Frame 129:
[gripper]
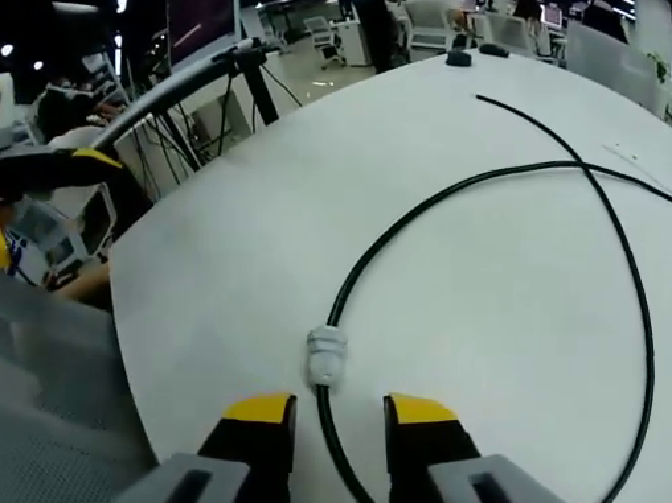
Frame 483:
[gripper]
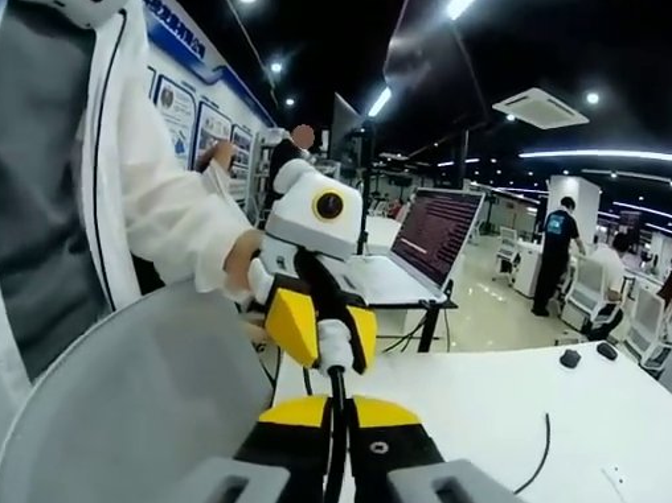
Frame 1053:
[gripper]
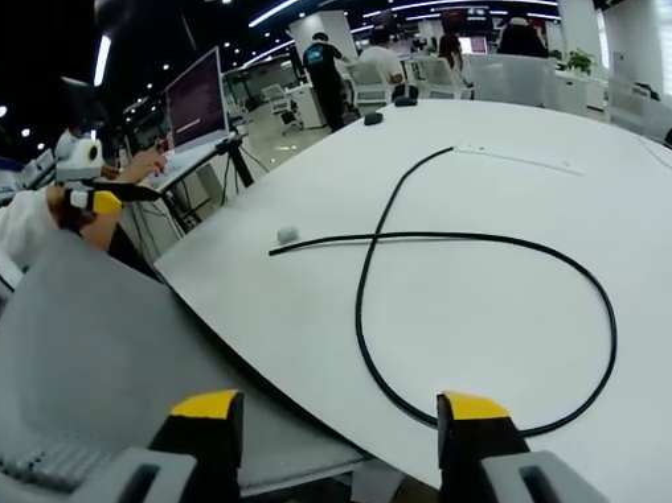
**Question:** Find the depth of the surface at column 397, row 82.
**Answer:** About 245.2 centimetres.

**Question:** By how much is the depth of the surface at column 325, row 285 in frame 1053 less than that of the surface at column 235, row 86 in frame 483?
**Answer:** 218.6 centimetres.

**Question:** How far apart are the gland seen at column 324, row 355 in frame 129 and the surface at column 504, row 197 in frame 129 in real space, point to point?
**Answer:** About 19.1 centimetres.

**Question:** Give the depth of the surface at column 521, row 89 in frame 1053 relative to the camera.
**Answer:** About 93.6 centimetres.

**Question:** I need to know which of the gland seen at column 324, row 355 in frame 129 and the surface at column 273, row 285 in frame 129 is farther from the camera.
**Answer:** The surface at column 273, row 285 in frame 129.

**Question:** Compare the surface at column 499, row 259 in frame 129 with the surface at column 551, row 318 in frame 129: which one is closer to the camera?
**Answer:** The surface at column 551, row 318 in frame 129.

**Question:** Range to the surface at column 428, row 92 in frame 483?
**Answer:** About 54.2 centimetres.

